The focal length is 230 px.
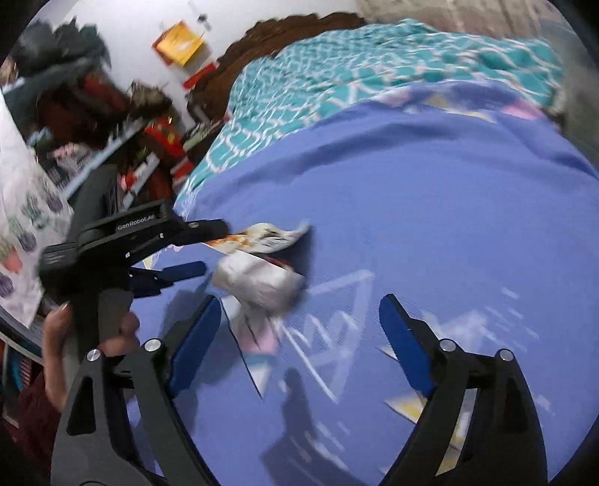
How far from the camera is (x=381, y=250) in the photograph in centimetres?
17.2

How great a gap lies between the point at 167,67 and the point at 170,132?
2.146 feet

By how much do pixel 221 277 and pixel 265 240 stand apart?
53 millimetres

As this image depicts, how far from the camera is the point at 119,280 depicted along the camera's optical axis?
135 mm

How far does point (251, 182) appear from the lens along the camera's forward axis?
348 mm

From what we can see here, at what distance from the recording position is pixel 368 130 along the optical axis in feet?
0.879

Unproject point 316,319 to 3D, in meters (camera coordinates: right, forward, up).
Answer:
(0.013, 0.161, -0.057)

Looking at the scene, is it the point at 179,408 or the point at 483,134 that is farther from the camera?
the point at 483,134

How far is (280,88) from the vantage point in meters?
1.023

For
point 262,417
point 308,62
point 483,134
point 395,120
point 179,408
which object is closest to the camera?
point 262,417

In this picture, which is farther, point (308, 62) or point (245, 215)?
point (308, 62)

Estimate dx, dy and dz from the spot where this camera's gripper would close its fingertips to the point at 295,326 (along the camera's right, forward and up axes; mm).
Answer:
(-4, 36, -27)

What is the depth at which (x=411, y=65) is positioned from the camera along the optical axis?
42.6cm

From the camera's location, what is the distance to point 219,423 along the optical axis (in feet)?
0.426

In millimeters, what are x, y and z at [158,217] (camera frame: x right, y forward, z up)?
(-93, 133, 16)

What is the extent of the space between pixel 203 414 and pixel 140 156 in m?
2.015

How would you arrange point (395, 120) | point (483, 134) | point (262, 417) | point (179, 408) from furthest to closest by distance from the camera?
point (395, 120)
point (483, 134)
point (179, 408)
point (262, 417)

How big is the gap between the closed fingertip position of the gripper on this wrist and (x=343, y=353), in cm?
4.6

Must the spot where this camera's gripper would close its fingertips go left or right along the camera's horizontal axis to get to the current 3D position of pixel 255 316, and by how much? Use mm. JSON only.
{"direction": "left", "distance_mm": 38}

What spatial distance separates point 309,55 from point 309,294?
5.705 feet

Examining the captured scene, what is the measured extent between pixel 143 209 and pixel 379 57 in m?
1.055

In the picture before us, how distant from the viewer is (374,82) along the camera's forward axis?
0.437m

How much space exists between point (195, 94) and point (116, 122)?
747 mm

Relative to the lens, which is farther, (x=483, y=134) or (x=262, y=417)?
(x=483, y=134)

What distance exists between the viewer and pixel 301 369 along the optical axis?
0.139 m

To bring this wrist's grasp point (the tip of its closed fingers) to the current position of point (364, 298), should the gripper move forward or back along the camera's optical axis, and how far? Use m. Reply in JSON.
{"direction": "forward", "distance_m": 0.024}

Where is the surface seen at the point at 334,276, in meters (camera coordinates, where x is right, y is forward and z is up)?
(0.028, 0.177, -0.028)
